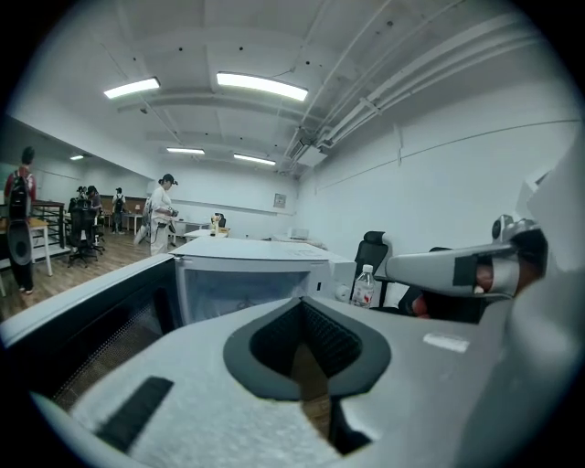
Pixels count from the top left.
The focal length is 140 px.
- the surface at (255, 130) z-depth: 3.03 m.
- the surface at (267, 207) z-depth: 4.92 m.
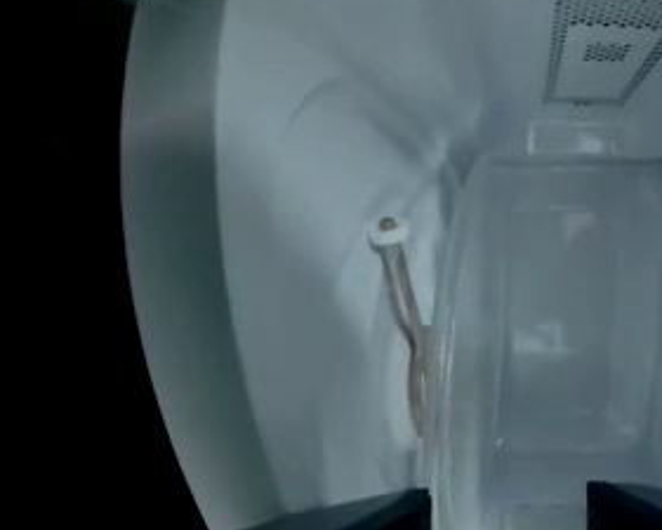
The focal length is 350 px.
- the surface at (552, 232) z-depth: 0.27 m.
- the surface at (651, 22) z-depth: 0.09 m.
